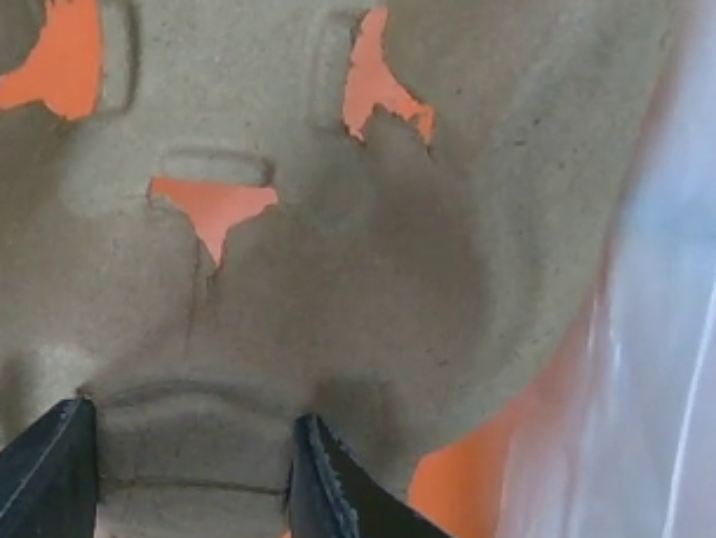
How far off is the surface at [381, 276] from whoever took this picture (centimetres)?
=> Its depth is about 15.1cm.
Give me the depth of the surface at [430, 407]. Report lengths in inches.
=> It's 5.6in away.
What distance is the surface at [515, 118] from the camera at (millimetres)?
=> 124mm from the camera.
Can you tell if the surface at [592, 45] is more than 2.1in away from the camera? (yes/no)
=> yes
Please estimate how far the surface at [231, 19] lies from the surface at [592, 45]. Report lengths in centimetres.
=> Close to 5.7cm.
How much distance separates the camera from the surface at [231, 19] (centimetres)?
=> Somewhere near 14.7cm.
